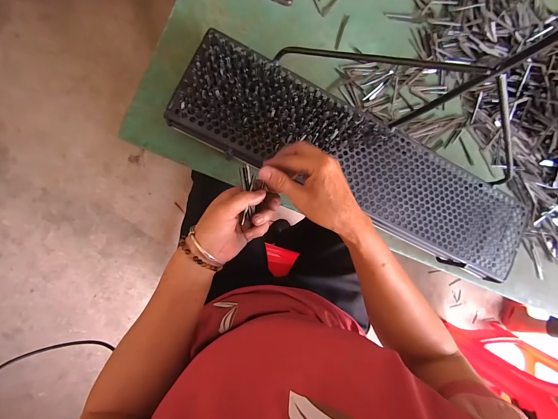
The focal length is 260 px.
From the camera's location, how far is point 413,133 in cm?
48.3

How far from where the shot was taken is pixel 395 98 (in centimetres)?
47.3

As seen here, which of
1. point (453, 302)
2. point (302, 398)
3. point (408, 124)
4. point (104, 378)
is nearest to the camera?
point (302, 398)

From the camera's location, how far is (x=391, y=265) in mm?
302

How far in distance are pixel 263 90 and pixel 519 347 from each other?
1570 millimetres

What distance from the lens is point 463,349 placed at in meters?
1.063

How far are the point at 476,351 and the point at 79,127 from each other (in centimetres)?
172.9

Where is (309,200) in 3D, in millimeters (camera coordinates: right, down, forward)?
(34, -10, 287)

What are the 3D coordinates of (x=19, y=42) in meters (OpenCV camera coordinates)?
(-0.929, -0.595, 0.920)

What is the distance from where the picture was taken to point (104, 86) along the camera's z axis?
0.911m

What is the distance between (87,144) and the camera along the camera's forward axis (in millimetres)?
926

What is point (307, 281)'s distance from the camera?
1.621 ft

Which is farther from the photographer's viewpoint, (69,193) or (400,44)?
(69,193)

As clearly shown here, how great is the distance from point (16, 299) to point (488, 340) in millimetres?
1958

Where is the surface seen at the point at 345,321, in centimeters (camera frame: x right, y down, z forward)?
(10.8, 18.1, 41.7)

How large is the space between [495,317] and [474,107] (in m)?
1.282

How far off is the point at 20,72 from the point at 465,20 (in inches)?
53.05

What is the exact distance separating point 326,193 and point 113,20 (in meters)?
1.148

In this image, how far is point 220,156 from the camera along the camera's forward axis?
404 mm

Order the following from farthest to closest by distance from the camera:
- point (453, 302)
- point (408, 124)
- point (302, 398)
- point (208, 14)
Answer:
point (453, 302), point (408, 124), point (208, 14), point (302, 398)

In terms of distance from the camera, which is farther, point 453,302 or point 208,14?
point 453,302

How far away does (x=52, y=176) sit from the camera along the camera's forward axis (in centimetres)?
92.7
